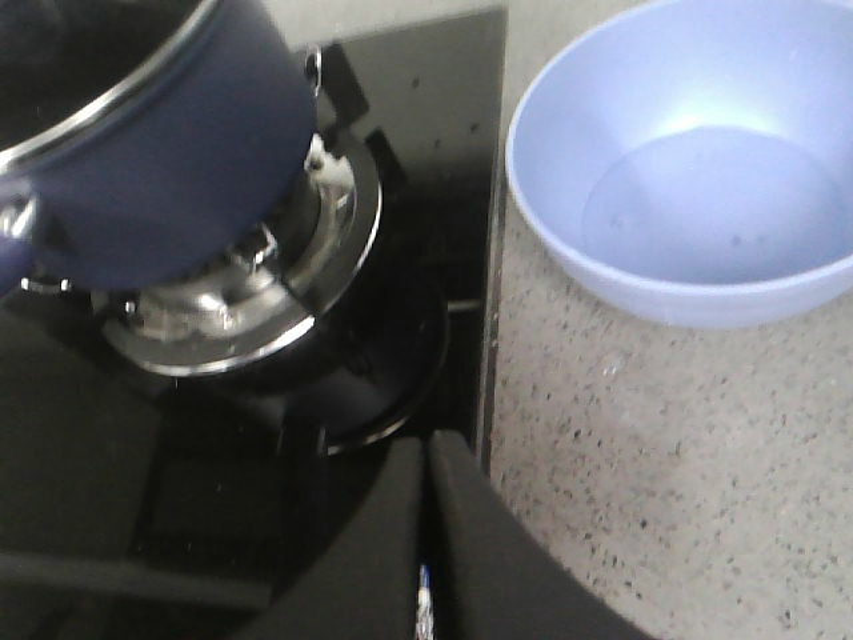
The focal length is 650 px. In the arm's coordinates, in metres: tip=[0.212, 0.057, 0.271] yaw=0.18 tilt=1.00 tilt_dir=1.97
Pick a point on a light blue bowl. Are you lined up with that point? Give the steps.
Light blue bowl: at (680, 147)
Where the gripper would land, going straight down: (574, 617)
Error right in the image: about 0.083 m
Error up in the image: about 0.198 m
Image right, in the arm's axes = (cos(yaw), sin(yaw)) = (cos(0.18), sin(0.18)) = (0.984, 0.179)
Image up, in the arm's axes = (-sin(yaw), cos(yaw)) = (-0.179, 0.984)
Move = error right * image right + error up * image up = 0.083 * (0.984, 0.179) + 0.198 * (-0.179, 0.984) = (0.046, 0.210) m
New position = tip + move = (0.212, 0.057) + (0.046, 0.210) = (0.258, 0.267) m
Length of the move = sqrt(0.046^2 + 0.210^2) = 0.215 m
Lined up (within 0.02 m)? 0.215 >= 0.02, so no
